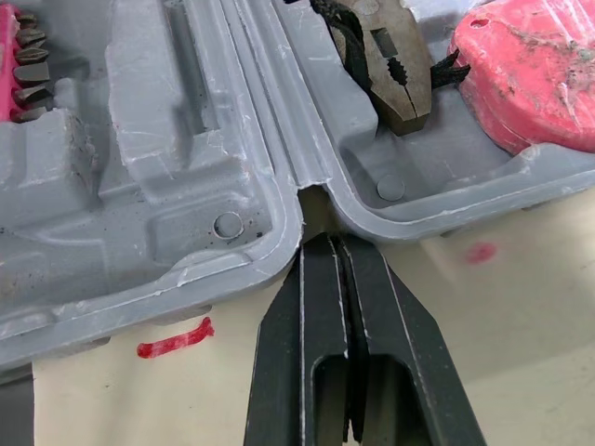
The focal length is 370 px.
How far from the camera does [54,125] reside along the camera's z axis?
0.098m

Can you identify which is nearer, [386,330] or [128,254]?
[386,330]

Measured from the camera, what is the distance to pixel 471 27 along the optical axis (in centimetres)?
10.7

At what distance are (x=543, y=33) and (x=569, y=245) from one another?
0.061m

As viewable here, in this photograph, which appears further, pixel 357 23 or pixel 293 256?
pixel 357 23

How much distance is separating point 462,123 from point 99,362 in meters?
0.123

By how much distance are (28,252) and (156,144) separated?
0.145ft

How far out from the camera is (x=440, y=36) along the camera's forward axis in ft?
0.408

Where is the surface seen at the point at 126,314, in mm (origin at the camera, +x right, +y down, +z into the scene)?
(-35, 19, 73)

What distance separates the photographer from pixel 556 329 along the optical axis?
0.096m

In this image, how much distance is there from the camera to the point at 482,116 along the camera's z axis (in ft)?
0.354

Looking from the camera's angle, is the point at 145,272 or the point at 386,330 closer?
the point at 386,330

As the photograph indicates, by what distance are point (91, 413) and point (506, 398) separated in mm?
104

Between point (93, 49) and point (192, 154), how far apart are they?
62mm

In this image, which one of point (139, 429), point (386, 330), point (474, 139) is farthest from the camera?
point (474, 139)

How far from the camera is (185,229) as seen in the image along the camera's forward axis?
0.318 feet

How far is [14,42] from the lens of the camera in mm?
114

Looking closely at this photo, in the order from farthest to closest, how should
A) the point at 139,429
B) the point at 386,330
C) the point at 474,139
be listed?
the point at 474,139 → the point at 139,429 → the point at 386,330

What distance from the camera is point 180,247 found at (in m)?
0.096

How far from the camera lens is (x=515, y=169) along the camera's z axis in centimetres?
8.8

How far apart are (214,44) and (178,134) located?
0.105 ft

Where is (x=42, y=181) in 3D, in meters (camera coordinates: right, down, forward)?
(-0.065, -0.010, 0.093)

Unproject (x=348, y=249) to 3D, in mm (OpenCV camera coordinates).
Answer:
(11, 6, 83)
